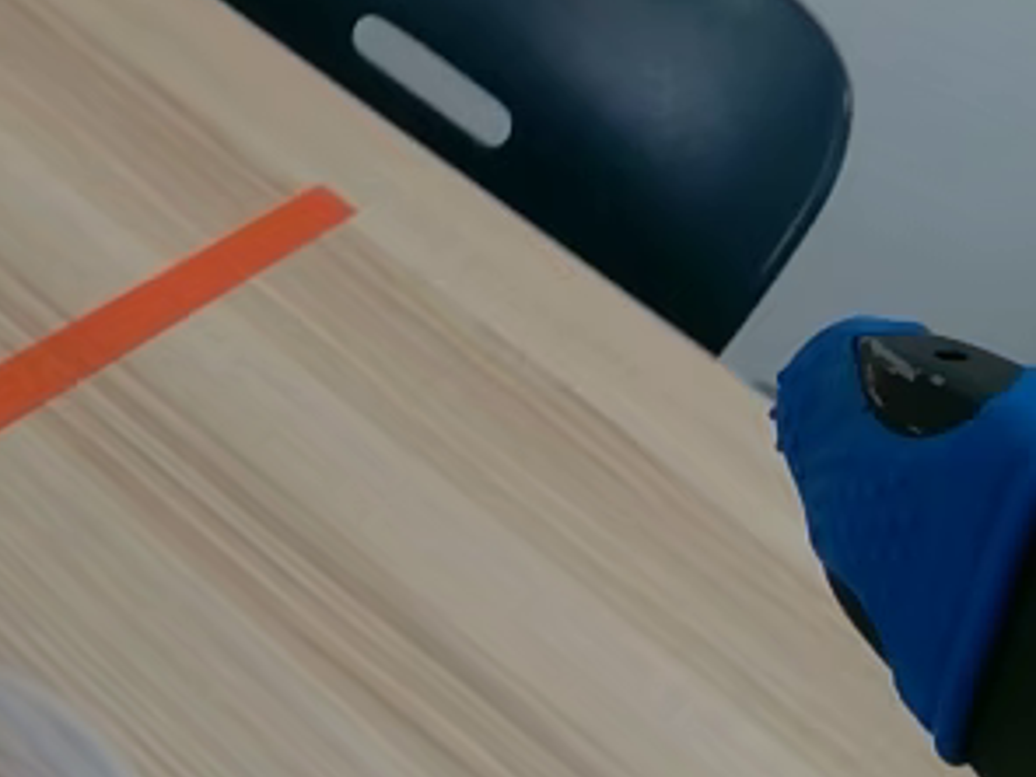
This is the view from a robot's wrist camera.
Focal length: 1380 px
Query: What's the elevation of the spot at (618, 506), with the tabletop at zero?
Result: 0.0 cm
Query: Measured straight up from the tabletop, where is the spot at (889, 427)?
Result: 26.1 cm
